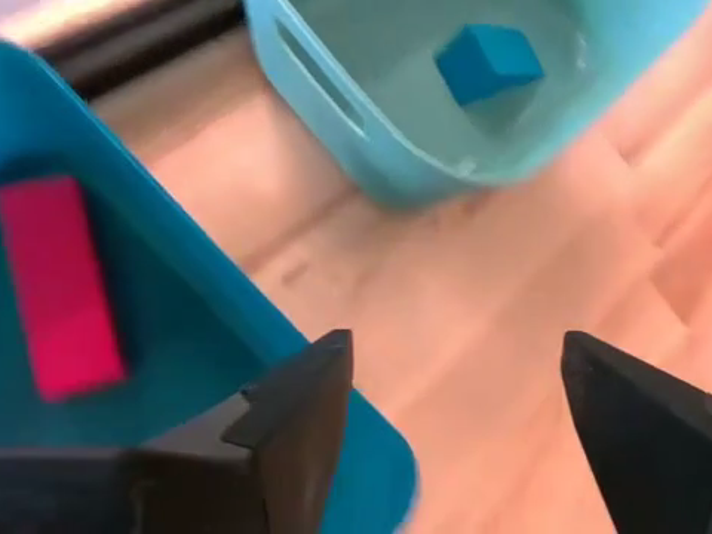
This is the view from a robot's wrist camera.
How far must the fingertips go to be at the red block at pixel (x=42, y=215)? [cm]

Something like 16 centimetres.

How far must the fingertips go to be at the small blue block at pixel (x=487, y=61)? [cm]

Something like 18 centimetres.

How far must the fingertips go to be at the blue bin at pixel (x=203, y=333)? [cm]

Something like 13 centimetres.

